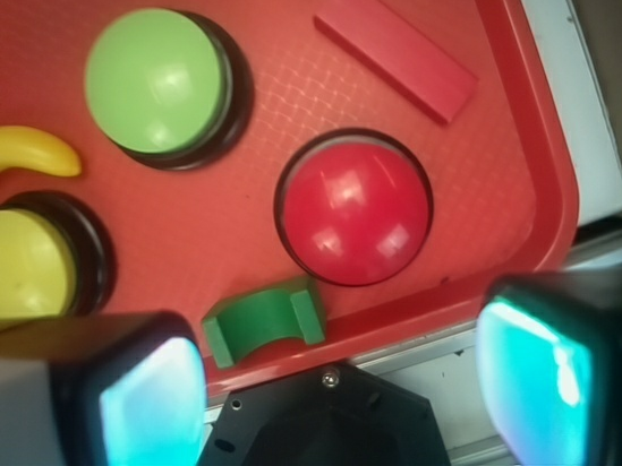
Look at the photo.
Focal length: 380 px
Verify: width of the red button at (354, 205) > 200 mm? No
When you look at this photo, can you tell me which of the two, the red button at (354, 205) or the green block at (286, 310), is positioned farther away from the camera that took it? Between the red button at (354, 205) and the green block at (286, 310), the one lying at greater depth is the green block.
